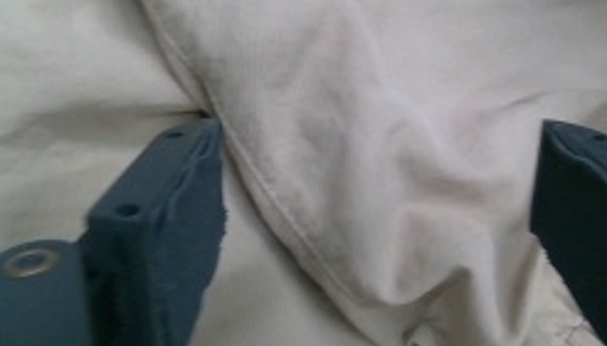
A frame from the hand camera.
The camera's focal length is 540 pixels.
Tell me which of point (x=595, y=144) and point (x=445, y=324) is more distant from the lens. Point (x=445, y=324).
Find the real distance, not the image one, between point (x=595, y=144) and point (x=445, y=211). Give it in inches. 2.9 inches.
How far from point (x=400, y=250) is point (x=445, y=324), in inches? 1.0 inches.
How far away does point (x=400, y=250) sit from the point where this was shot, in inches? 5.9 inches.
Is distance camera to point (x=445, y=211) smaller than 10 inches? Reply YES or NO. YES.
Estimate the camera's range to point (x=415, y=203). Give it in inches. 6.1 inches.
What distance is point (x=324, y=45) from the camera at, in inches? 6.0 inches.
